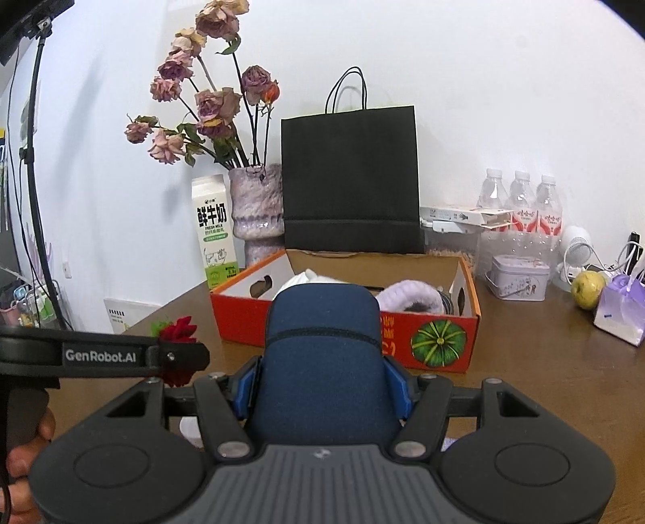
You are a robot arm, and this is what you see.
Seen from the camera, point x=433, y=132 lies further off than the navy blue zip case at x=324, y=343 by about 15.1in.
Comparing point x=484, y=115 with point x=242, y=331, the nearer to the camera is point x=242, y=331.
The estimated depth of point x=112, y=343 from the camera is 4.0in.
From the camera's viewpoint, the closer of point x=479, y=360 and point x=153, y=222 is point x=479, y=360.
The photo places point x=347, y=184 at a depth of 19.7in.
